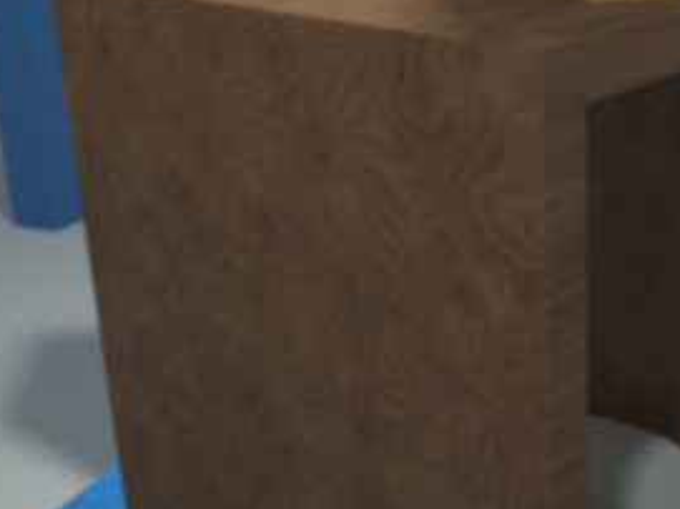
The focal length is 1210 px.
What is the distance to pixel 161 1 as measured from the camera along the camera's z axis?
0.416m

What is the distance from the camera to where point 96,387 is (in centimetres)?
265.6

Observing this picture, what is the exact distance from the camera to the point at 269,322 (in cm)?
42.3

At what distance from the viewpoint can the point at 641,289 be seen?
621mm

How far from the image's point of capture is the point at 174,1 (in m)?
0.410

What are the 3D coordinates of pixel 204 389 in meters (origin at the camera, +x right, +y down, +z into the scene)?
(-0.051, 0.051, 0.472)

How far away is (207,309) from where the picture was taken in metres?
0.453

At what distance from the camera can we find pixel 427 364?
36.4cm

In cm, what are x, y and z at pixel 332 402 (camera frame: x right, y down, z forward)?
(-0.2, 4.9, 40.9)

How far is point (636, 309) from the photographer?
2.061 feet

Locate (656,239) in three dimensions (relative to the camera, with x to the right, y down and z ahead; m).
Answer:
(0.161, -0.007, 0.604)

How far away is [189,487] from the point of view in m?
0.505
